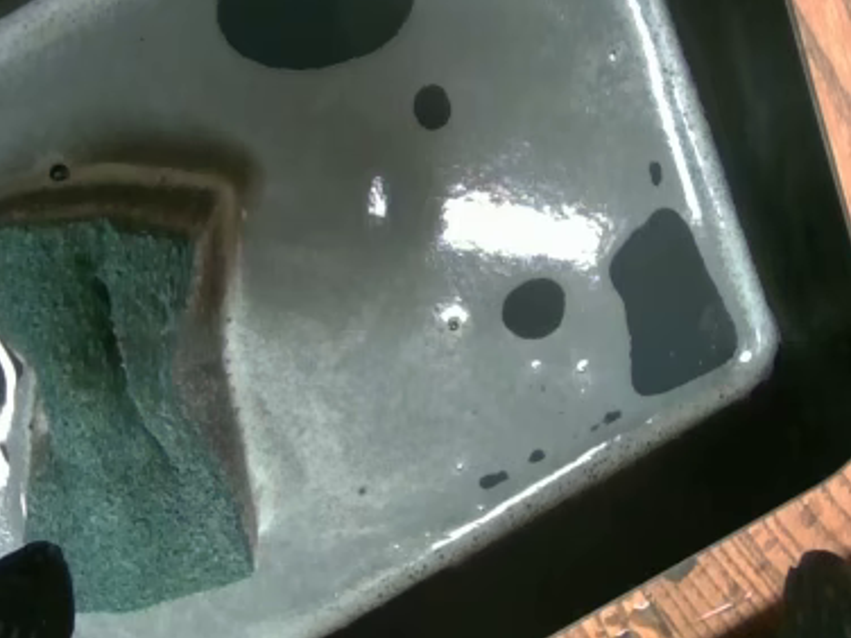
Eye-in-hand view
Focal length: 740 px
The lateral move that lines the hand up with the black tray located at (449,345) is 6 mm right.
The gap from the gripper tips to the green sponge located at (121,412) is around 82 mm.
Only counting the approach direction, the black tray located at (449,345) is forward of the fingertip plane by 96 mm.
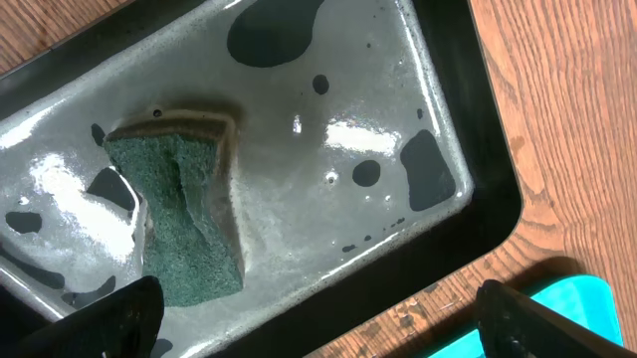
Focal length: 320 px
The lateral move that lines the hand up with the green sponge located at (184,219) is 60 mm left.
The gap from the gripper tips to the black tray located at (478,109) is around 126 mm.
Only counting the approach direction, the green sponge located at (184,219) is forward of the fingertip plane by 52 mm.
